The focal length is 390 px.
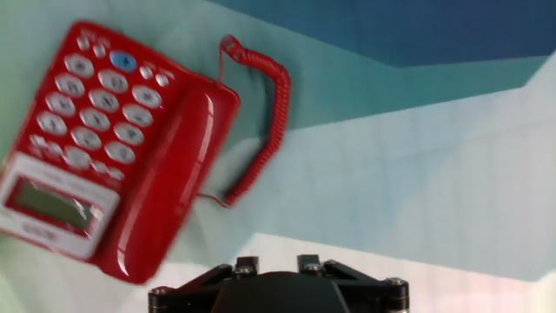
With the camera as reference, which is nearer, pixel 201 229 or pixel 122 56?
pixel 122 56

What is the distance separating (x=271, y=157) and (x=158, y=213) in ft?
0.404

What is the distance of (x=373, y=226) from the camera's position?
442mm

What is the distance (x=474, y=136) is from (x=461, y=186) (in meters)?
0.058

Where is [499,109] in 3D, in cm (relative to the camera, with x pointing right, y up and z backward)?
(23.2, 5.5, -42.0)

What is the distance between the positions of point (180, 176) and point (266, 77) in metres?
0.126

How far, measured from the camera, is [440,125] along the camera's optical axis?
0.418m

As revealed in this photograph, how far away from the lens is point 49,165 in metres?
0.334

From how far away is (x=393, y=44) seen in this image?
38.9 centimetres

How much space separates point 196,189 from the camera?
0.366 m

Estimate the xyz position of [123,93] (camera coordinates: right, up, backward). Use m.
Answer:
(-0.136, 0.059, -0.340)

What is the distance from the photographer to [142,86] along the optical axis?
34.2 cm

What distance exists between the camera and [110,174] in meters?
0.344

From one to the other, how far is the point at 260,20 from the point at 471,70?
0.726 feet

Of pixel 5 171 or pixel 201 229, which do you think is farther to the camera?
pixel 201 229

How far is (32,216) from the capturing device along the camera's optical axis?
335 mm

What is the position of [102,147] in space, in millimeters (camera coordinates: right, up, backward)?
(-155, 13, -341)

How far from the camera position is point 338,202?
42.9 centimetres

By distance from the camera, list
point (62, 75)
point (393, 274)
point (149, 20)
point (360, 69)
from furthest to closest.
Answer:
1. point (393, 274)
2. point (360, 69)
3. point (149, 20)
4. point (62, 75)

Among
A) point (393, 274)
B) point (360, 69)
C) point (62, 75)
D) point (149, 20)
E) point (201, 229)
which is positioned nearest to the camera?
point (62, 75)

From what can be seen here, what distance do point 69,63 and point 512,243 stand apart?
506 millimetres

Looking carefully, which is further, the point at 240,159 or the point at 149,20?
the point at 240,159

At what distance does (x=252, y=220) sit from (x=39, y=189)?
20.0 centimetres
